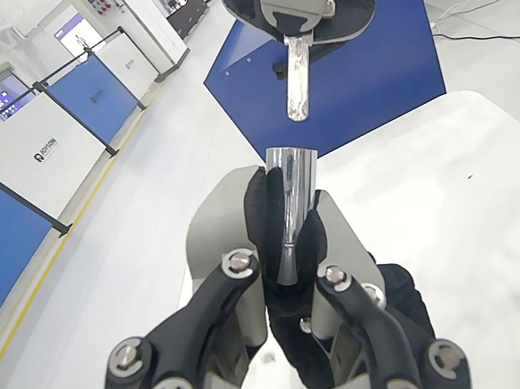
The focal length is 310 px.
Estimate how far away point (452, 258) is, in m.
0.341
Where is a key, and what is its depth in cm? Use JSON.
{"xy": [298, 46], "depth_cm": 10.6}
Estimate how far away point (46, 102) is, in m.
3.439
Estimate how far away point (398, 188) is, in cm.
45.2
